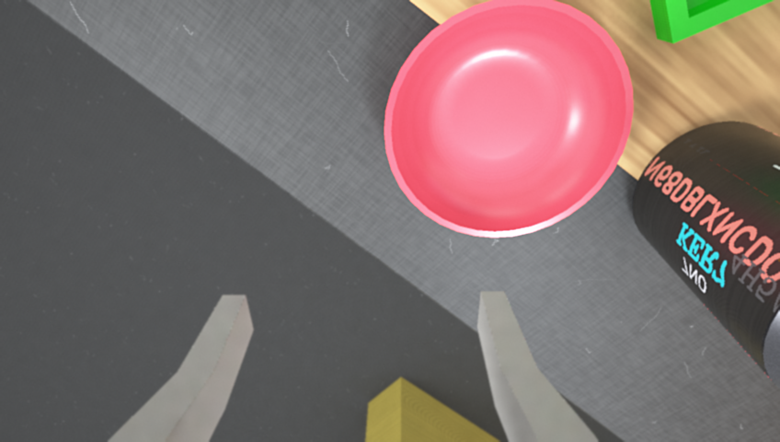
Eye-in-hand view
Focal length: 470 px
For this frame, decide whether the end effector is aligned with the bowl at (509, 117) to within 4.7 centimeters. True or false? false
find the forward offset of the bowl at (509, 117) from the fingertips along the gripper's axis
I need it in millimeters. Something like 112 millimeters.
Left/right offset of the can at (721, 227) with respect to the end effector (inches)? Looks like 5.3 inches right.
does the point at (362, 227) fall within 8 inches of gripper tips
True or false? true
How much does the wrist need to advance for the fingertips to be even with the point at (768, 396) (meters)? Estimated 0.108 meters.
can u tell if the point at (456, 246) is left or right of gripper I'm going with right.
